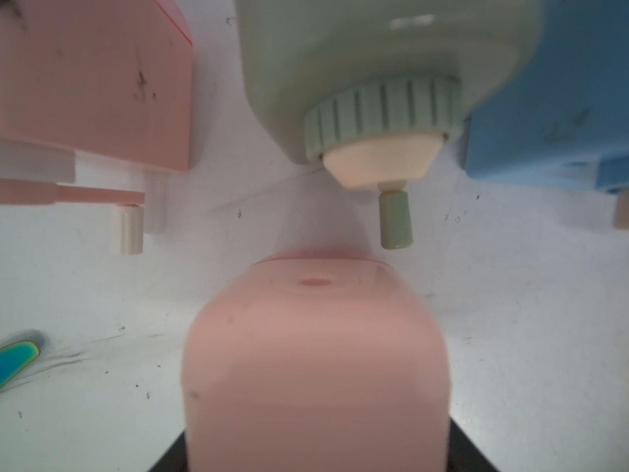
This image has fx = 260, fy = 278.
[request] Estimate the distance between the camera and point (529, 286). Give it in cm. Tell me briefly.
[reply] Estimated at 12 cm.
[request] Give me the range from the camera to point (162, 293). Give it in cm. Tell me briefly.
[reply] 12 cm.
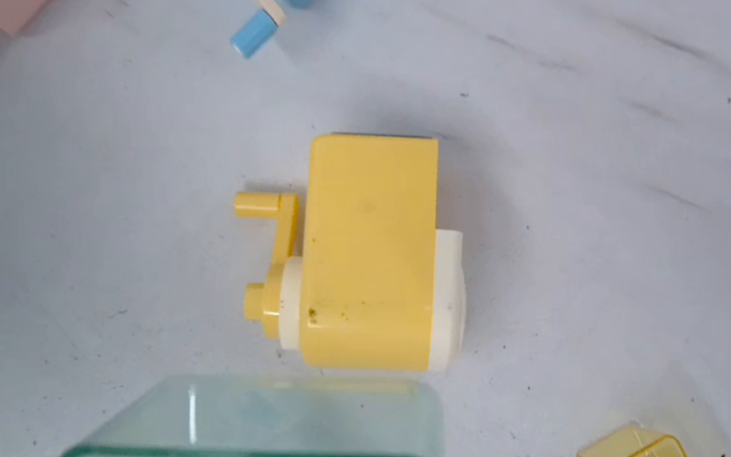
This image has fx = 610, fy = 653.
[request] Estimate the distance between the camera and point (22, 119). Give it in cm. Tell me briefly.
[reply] Estimated at 29 cm.
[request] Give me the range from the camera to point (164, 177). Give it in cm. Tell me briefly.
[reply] 29 cm.
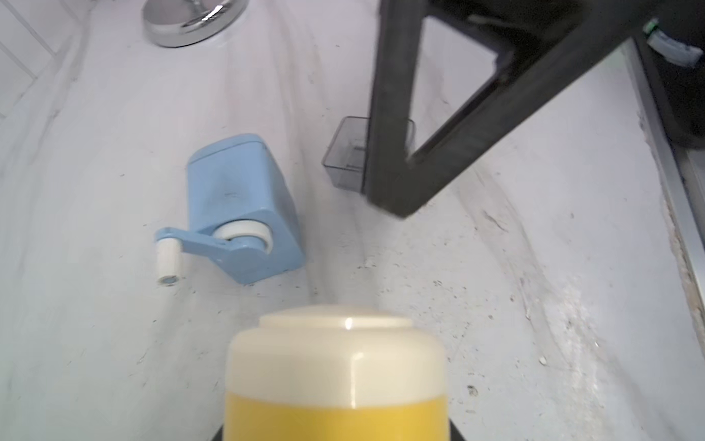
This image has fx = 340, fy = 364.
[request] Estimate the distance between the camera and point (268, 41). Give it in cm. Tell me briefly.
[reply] Estimated at 38 cm.
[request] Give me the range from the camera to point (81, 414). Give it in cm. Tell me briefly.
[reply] 21 cm.
